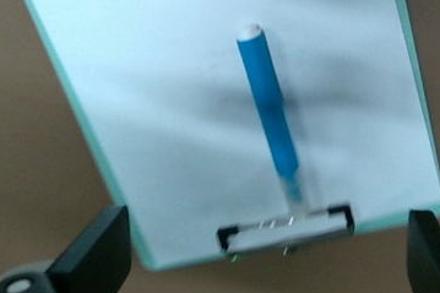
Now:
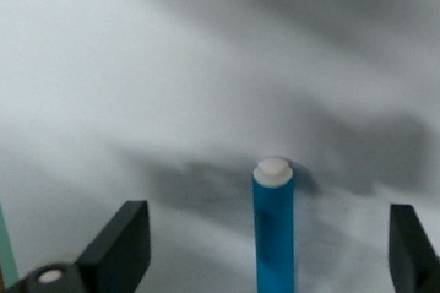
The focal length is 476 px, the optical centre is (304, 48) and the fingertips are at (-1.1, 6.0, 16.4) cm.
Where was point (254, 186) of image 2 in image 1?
[238, 45]
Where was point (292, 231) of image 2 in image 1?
[270, 60]
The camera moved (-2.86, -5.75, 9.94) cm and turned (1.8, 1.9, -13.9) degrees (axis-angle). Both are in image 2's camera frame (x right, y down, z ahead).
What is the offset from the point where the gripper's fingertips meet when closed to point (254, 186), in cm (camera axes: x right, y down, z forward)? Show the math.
In image 1: (238, 45)
Lens distortion: small
Corrected for the turn = (238, 45) rotated by (-1.8, -1.9, 13.9) degrees = (223, 42)
Disparity in y = 42 − 186 = -144 px
Pixels from centre = 42 − 48 = -6 px
Depth = (focal length × move down − pixels from centre × move ahead) ÷ disparity = (476 × (-5.75) − (-6) × 9.94) ÷ (-144) = (-2737 − (-59.64)) ÷ (-144) = -2677.36 ÷ (-144) = 18.6 cm
Right of the camera = (x − centre x) × depth ÷ focal length = (254 − 304) × 18.6 ÷ 476 = -2.0 cm
Down from the camera = (y − centre y) × depth ÷ focal length = (186 − 48) × 18.6 ÷ 476 = 5.4 cm
Offset = (right, down, depth) − fingertips = (-2.0, 5.4, 18.6) − (-1.1, 6.0, 16.4) = (-0.9, -0.6, 2.2) cm
Would closing now pinch that exact spot? no
